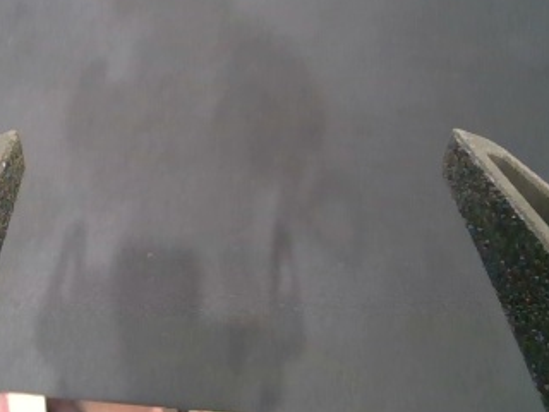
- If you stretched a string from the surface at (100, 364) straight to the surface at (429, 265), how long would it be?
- 0.174 m.
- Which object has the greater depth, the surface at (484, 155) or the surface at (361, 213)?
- The surface at (361, 213).
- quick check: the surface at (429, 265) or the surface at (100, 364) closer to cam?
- The surface at (100, 364).
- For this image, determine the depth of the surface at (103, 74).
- 0.266 m.
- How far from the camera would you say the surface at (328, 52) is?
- 0.296 m.
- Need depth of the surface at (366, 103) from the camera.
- 0.300 m.
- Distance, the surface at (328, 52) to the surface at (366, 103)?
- 0.033 m.
